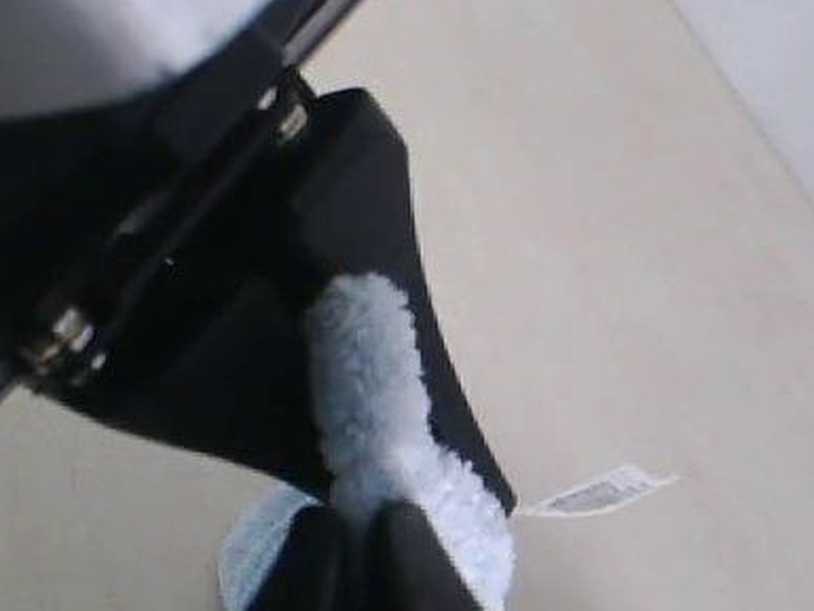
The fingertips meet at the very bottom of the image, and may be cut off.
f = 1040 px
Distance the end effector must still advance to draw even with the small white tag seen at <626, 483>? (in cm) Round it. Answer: 31 cm
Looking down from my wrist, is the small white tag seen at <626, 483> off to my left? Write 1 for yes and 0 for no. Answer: 0
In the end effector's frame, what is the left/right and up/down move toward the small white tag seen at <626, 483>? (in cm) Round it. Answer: 12 cm right; 17 cm down
